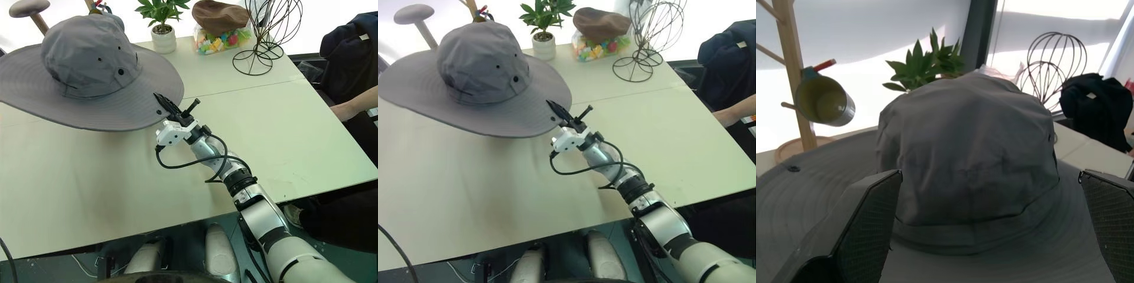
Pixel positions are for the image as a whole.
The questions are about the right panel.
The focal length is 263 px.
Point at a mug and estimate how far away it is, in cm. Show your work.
Position in the image: (822, 101)
Endpoints: (798, 86), (851, 117)
Span in pixels = sqrt((851 - 798)^2 + (117 - 86)^2) = 61 px
True span ≈ 10.6 cm
Distance from the camera = focal length * true span / span in pixels = 263 * 10.6 / 61 = 45.7 cm
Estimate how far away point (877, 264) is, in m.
0.08
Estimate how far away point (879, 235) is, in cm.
8.1
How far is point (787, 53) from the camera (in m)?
0.40
